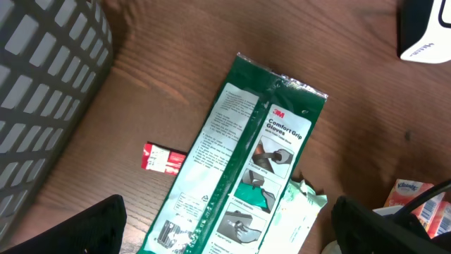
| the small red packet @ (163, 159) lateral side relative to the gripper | left |
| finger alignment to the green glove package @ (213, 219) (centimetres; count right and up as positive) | (-2, -16) |
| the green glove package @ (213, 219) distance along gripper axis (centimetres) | 13 |
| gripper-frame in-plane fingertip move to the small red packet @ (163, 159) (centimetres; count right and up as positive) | (-8, -10) |
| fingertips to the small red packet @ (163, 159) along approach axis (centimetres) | 18 |
